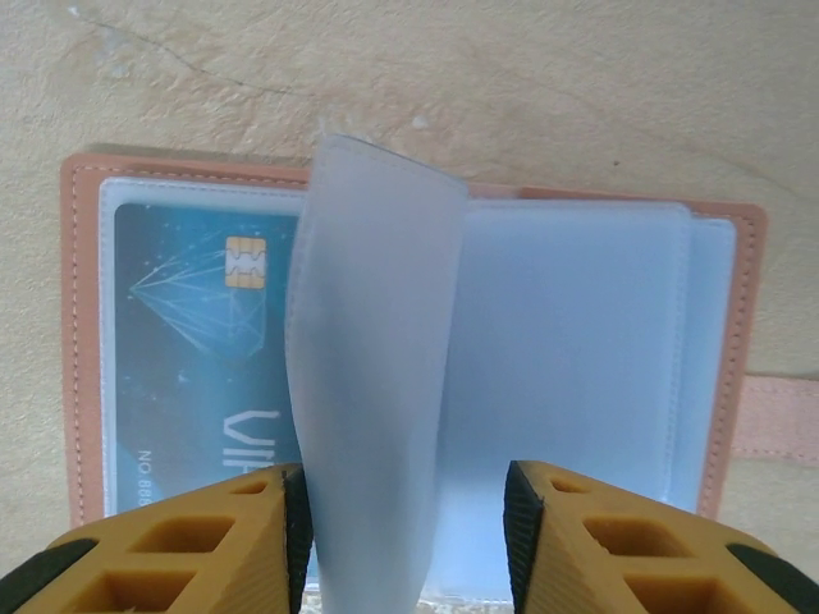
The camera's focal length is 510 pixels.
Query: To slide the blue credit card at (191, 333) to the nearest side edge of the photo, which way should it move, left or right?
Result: Left
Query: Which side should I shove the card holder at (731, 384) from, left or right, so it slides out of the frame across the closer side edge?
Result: Left
